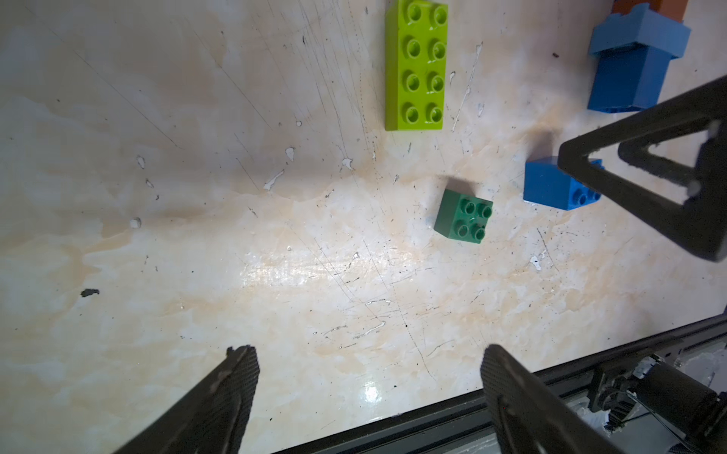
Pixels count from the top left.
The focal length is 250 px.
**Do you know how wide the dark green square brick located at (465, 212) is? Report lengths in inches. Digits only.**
1.4

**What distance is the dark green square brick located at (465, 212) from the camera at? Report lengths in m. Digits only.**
0.178

